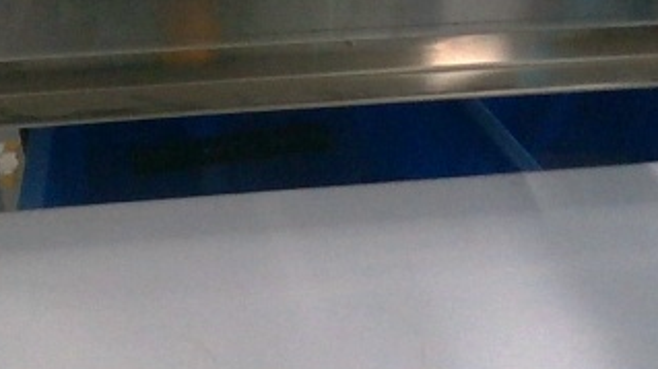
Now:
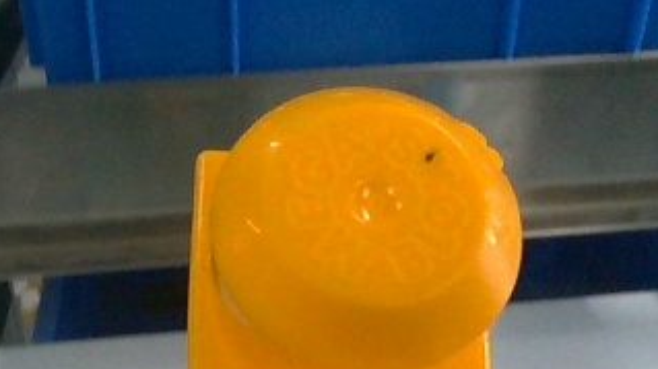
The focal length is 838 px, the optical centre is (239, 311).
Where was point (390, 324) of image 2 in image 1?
moved
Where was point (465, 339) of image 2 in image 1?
moved
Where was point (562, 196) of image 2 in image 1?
[649, 40]
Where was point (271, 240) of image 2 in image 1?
moved
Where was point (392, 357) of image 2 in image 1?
moved
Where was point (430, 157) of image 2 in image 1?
moved
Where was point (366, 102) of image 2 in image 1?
moved
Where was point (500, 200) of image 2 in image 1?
moved
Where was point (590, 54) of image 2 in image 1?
out of view
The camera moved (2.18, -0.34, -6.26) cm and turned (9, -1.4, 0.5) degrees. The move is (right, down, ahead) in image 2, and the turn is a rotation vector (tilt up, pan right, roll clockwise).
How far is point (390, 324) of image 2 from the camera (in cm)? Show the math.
Match in image 1: it moved, so can't triangulate
Estimated depth: about 6.5 cm
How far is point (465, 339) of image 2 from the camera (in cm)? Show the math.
Match in image 1: it moved, so can't triangulate
Estimated depth: about 7.1 cm
